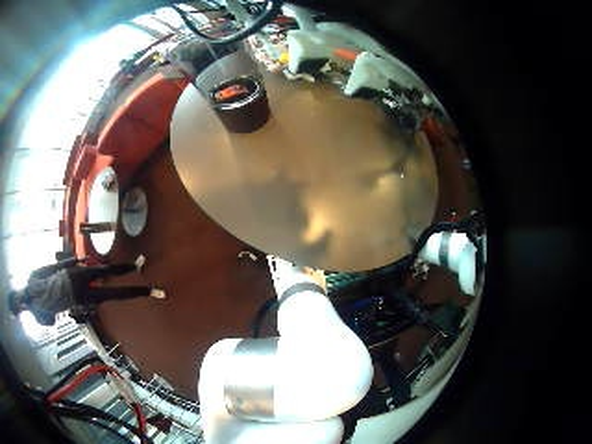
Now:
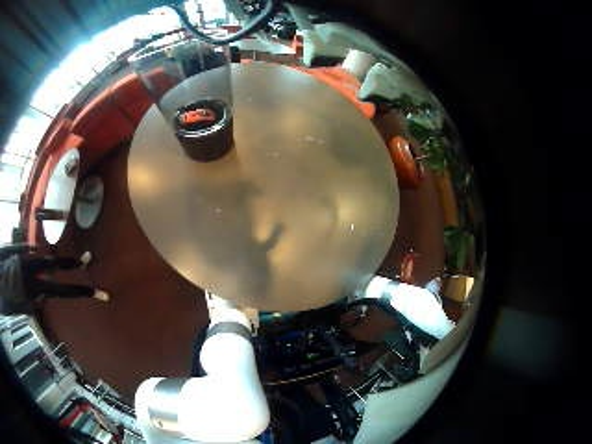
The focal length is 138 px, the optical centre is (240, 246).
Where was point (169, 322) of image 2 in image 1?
[226, 312]
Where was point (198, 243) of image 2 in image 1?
[259, 210]
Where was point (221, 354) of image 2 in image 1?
[302, 312]
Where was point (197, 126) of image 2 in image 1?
[234, 99]
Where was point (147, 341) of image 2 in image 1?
[204, 332]
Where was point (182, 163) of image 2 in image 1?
[226, 139]
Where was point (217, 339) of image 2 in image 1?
[293, 301]
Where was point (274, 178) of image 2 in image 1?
[319, 136]
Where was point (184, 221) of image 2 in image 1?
[240, 191]
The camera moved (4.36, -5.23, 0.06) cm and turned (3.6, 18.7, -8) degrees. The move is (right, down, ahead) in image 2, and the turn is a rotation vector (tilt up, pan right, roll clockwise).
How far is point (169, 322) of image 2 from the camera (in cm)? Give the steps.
Same point in image 1: (226, 312)
Lens distortion: too large to triangulate
Depth by eye ~ 116.7 cm
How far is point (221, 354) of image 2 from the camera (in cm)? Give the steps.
Same point in image 1: (302, 312)
Lens distortion: too large to triangulate
Depth by eye ~ 17.4 cm
